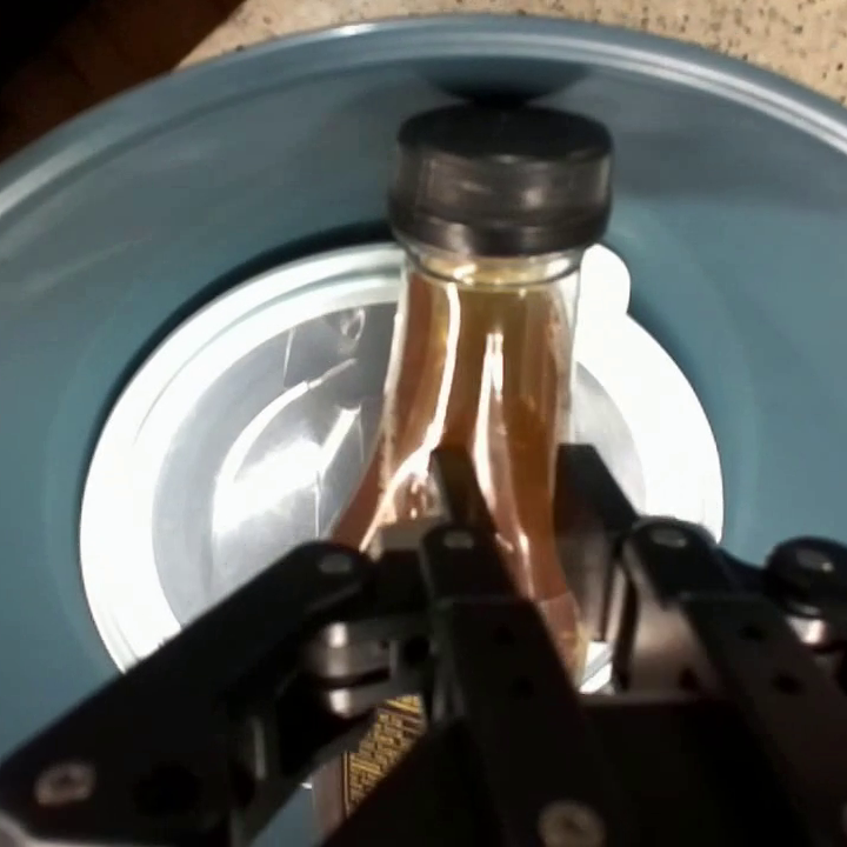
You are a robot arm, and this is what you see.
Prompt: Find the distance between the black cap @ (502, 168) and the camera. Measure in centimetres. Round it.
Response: The camera is separated from the black cap @ (502, 168) by 15 cm.

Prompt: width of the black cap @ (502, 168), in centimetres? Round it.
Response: Measured across, the black cap @ (502, 168) comes to 3 cm.

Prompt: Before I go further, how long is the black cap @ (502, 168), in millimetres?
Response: The maximum extent of the black cap @ (502, 168) is roughly 39 mm.

